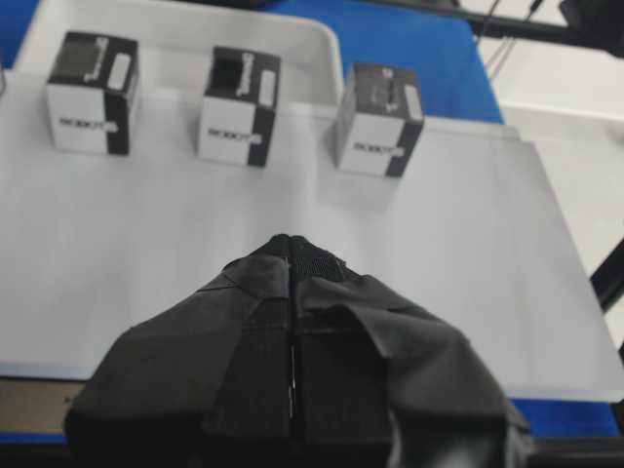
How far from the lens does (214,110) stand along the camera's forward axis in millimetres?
396

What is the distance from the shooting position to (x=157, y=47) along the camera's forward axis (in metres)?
0.619

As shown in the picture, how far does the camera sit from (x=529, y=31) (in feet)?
2.546

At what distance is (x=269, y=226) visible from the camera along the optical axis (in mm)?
408

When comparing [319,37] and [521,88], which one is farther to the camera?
[521,88]

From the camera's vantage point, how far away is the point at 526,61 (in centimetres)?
195.0

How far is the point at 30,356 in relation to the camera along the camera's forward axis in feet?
1.071

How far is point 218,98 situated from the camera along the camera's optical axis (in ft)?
1.278

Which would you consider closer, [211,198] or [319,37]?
[211,198]

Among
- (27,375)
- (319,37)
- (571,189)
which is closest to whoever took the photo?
(27,375)

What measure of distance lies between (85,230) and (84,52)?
116 millimetres

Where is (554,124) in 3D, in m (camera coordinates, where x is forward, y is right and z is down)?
(2.130, 0.872, -0.364)

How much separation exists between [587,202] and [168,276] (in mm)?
1812

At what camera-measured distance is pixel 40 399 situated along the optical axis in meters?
0.342

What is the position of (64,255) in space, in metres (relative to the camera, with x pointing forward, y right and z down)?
(0.367, -0.140, 0.015)

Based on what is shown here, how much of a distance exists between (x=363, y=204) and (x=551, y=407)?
0.192 metres

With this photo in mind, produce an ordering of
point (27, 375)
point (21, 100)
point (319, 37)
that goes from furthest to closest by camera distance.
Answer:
point (319, 37) > point (21, 100) > point (27, 375)

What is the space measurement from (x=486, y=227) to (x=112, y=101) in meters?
0.267

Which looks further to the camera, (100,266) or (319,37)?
(319,37)

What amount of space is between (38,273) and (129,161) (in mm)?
103

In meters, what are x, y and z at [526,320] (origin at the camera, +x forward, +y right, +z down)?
(0.397, 0.144, 0.058)

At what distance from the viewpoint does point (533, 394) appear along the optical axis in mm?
370

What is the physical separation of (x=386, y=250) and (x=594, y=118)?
208.7 cm
